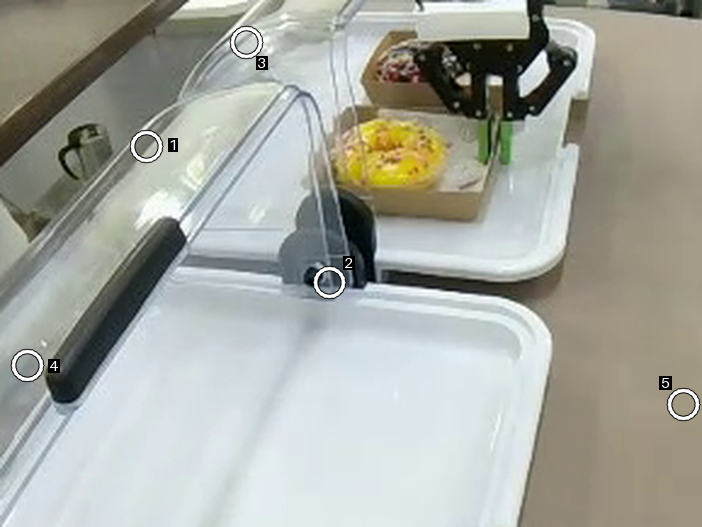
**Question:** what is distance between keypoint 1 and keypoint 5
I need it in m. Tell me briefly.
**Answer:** roughly 0.344 meters

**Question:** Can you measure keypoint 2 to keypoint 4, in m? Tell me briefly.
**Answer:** About 0.285 meters, straight-line.

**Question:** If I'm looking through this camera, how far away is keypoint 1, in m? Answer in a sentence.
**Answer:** The depth is 0.424 meters.

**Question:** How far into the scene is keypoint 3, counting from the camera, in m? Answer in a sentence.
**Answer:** It's roughly 0.541 meters from the lens.

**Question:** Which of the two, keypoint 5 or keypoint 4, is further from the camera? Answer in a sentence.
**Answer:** The farther one is keypoint 5.

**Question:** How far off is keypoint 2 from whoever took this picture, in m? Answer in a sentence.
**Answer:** It's roughly 0.568 meters from the lens.

